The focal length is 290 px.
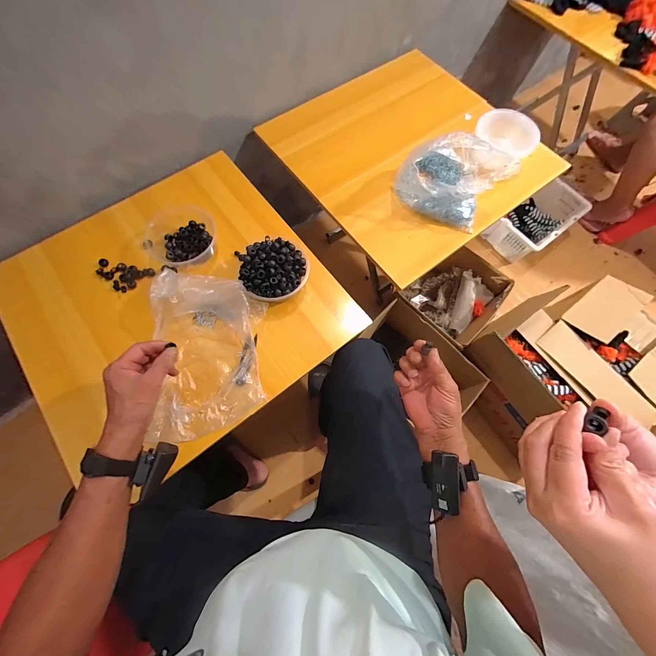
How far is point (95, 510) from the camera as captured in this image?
0.338m

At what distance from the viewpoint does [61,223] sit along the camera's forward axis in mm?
704

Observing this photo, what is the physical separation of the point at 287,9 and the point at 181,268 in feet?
2.196

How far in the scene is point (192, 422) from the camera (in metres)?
0.521

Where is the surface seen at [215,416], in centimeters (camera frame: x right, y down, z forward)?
(-20.5, 16.2, 52.0)

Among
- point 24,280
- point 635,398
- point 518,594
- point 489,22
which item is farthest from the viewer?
point 489,22

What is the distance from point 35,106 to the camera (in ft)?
1.753

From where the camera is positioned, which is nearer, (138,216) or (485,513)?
(485,513)

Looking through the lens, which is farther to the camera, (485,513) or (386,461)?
(386,461)

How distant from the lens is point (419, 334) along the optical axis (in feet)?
2.962

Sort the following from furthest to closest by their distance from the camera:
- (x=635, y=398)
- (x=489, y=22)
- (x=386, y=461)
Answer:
(x=489, y=22), (x=635, y=398), (x=386, y=461)

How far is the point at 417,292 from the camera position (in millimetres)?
1064

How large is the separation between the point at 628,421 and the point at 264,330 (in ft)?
1.712

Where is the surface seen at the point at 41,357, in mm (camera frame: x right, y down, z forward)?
(-567, 58, 564)

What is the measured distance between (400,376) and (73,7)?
0.741m

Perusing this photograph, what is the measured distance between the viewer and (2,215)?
54.7cm

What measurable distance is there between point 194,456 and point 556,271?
59.10 inches

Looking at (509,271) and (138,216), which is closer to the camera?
(138,216)

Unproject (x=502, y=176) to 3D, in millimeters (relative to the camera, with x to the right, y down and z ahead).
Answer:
(360, -311, 586)

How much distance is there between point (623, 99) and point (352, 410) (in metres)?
2.339

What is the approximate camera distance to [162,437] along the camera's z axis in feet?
1.670

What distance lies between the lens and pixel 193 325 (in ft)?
1.906

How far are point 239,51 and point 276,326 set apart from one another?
0.651 m
